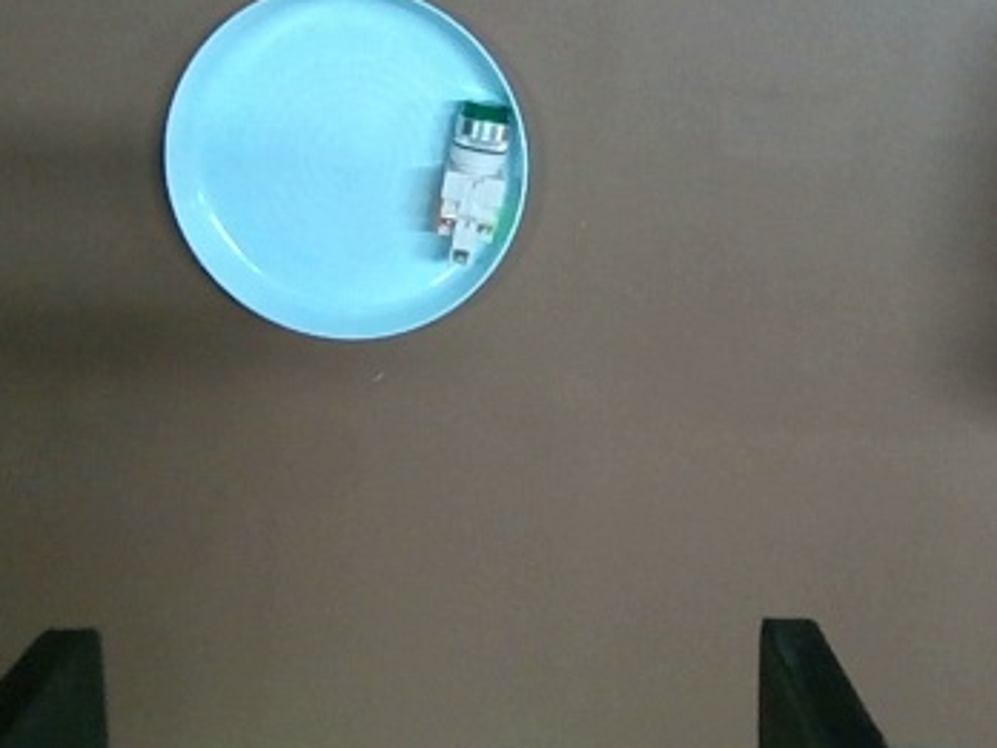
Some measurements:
Q1. Q: in the gripper's own frame, how should the end effector translate to align with the round blue plate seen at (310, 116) in centimeters?
A1. 9 centimeters to the left and 8 centimeters up should do it.

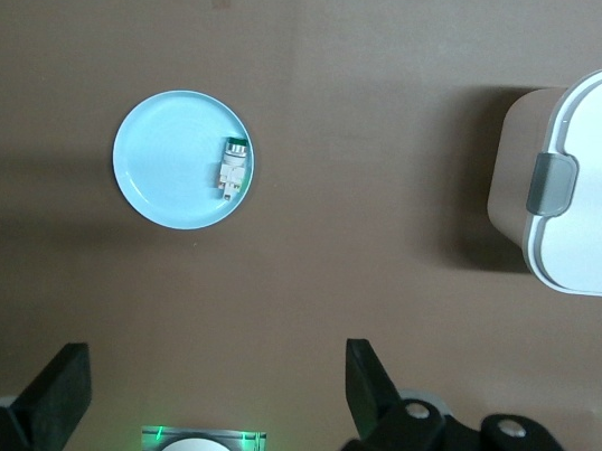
Q2. Q: in the gripper's own frame, how should the end effector translate to align with the round blue plate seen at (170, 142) in centimeters?
A2. 9 centimeters to the left and 8 centimeters up should do it.

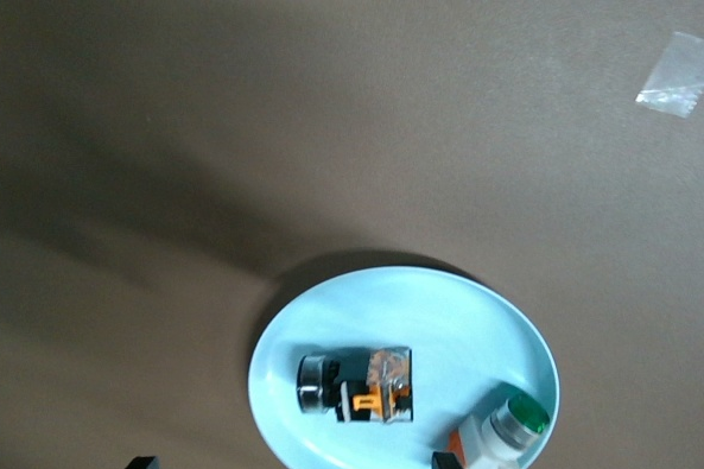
Q3. Q: in the gripper's own frame, how should the end effector translate to align with the round blue plate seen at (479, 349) in centimeters?
A3. 10 centimeters to the right and 2 centimeters up should do it.

